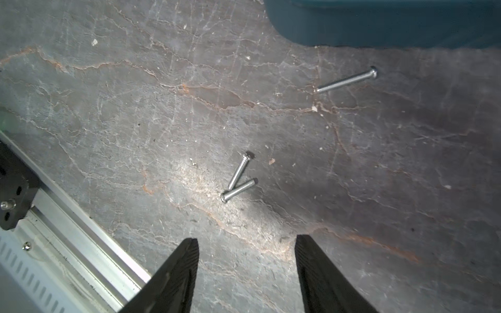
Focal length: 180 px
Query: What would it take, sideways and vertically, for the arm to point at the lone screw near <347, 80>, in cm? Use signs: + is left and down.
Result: (-7.8, -7.3)
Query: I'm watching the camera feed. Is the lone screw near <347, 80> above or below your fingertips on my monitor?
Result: above
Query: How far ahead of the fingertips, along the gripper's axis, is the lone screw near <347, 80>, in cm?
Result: 8.5
